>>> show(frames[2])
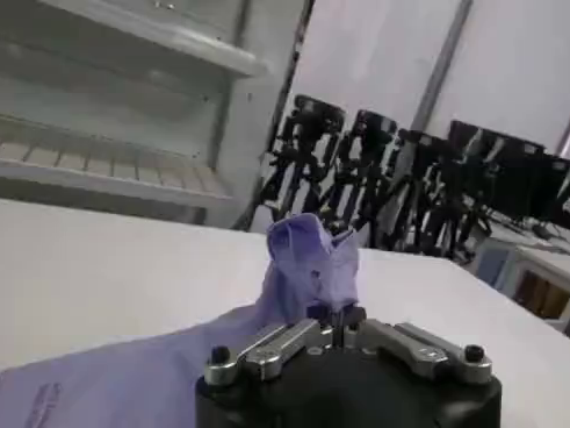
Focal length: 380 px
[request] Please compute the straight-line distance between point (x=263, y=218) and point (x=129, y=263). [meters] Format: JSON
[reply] {"result_m": 1.016}
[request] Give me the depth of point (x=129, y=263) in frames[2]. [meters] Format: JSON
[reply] {"result_m": 0.471}
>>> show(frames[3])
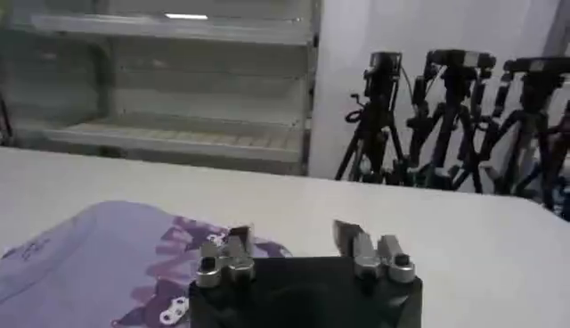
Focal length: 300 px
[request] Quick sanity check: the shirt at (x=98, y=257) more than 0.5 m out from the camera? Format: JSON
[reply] {"result": false}
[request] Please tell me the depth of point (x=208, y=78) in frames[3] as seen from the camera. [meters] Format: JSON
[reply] {"result_m": 1.284}
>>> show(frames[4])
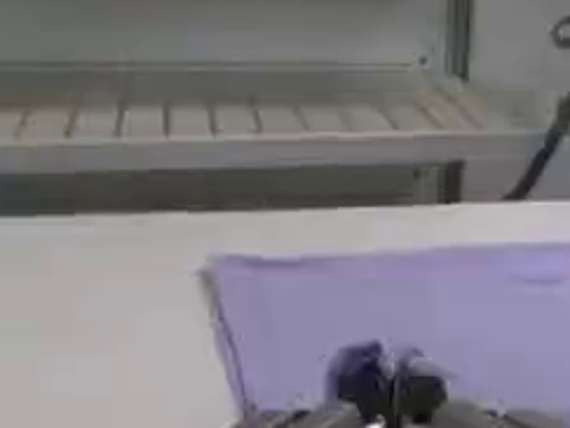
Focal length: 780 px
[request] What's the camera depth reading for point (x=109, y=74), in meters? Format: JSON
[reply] {"result_m": 1.215}
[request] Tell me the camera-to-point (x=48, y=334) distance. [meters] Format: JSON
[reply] {"result_m": 0.411}
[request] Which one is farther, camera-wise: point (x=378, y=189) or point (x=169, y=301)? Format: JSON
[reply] {"result": "point (x=378, y=189)"}
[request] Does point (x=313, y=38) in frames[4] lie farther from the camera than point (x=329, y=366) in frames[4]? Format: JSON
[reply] {"result": true}
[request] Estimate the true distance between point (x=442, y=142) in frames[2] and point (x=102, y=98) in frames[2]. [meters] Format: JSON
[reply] {"result_m": 1.174}
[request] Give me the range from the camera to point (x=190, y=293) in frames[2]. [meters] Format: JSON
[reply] {"result_m": 0.449}
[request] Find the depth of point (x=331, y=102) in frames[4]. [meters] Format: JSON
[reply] {"result_m": 1.118}
